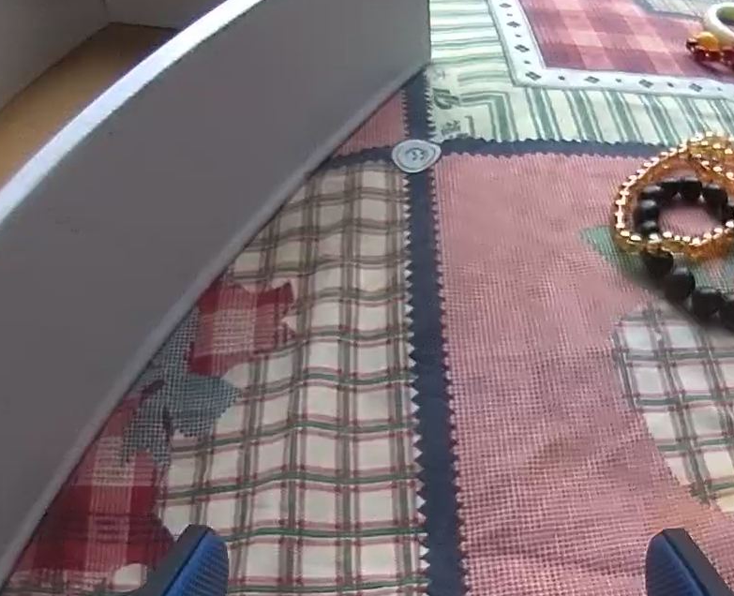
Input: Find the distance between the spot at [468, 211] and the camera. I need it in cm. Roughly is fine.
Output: About 25 centimeters.
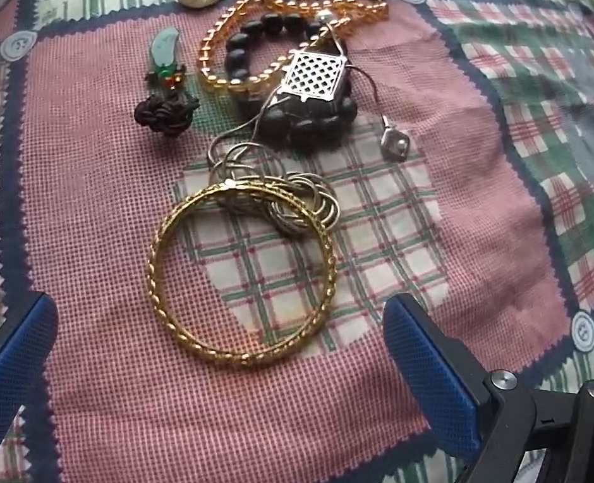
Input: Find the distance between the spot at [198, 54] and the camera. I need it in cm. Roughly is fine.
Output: About 17 centimeters.
